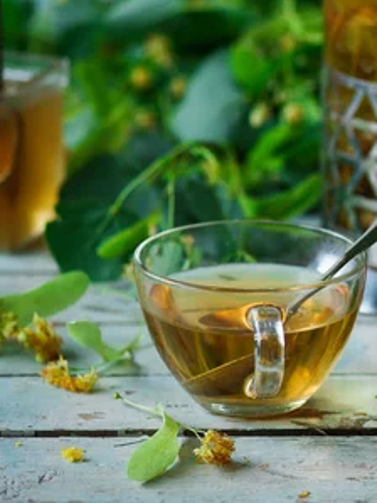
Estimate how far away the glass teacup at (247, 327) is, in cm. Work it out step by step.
Edge pixels: (134, 280), (366, 280)
Real span ≈ 9.8 cm
Apparent span = 366 - 134 = 232 px
Focal length ≈ 2420 px
Distance from the camera = focal length × real span / apparent span = 2420 × 9.8 / 232 = 102.2 cm
